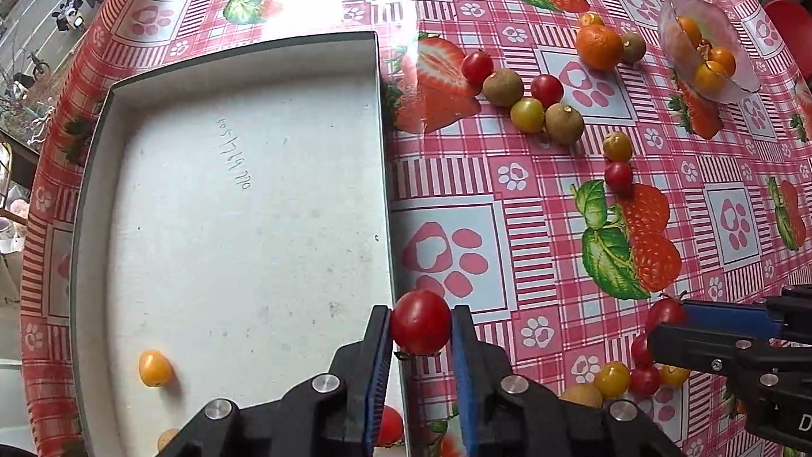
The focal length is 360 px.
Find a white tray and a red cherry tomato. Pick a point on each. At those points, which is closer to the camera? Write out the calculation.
White tray: pixel (231, 240), depth ≈ 18.6 cm
Red cherry tomato: pixel (420, 318), depth ≈ 11.1 cm
Depths: 11.1 < 18.6
Answer: red cherry tomato
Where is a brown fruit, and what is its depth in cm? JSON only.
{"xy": [503, 89], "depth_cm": 20.5}
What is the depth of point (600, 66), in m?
0.227
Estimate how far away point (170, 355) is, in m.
0.165
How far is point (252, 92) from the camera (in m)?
0.212
